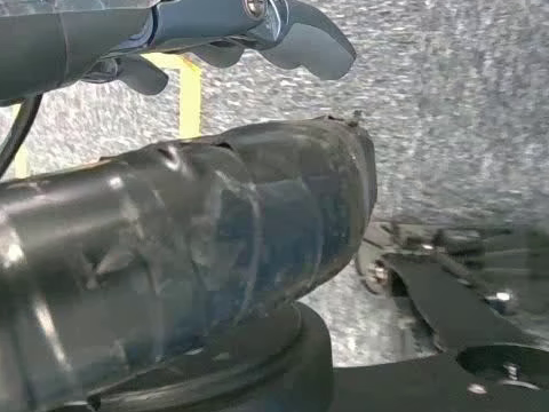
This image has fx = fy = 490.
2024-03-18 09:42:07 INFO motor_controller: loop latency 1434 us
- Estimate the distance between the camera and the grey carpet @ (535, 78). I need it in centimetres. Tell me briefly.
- Its depth is about 21.4 centimeters.
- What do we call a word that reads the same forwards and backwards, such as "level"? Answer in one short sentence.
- Such a word is called a palindrome.
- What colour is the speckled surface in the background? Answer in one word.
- Grey
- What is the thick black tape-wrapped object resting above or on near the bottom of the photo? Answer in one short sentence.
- It is above a round black part.
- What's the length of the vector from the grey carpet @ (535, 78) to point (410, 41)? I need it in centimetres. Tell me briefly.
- About 5.8 centimeters apart.
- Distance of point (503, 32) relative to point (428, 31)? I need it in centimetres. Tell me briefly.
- Close to 3.3 centimeters.
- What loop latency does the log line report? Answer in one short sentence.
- The log line reports a loop latency of 1434 us.
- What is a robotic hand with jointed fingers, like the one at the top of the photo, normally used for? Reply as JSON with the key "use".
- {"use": "gripping and handling objects"}
